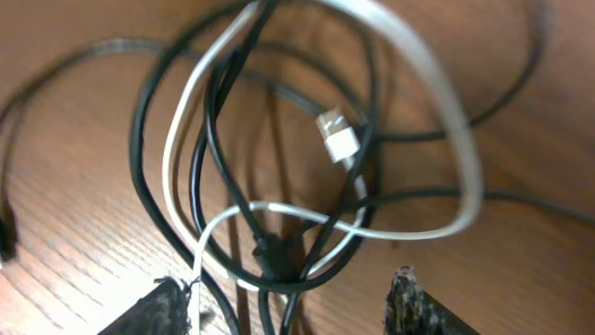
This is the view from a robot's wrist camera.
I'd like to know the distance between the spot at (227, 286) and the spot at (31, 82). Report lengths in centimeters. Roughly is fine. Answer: about 16 centimeters
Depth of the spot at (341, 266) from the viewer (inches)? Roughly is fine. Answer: about 7 inches
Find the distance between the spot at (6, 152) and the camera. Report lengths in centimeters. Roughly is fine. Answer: about 19 centimeters
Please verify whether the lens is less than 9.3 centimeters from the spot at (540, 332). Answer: no
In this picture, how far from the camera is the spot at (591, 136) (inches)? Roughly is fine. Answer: about 8 inches
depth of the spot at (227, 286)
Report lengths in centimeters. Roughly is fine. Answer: about 19 centimeters
